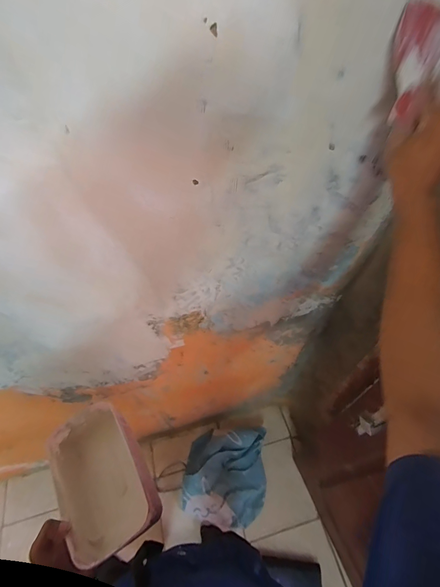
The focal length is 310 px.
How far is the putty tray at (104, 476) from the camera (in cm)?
46.3
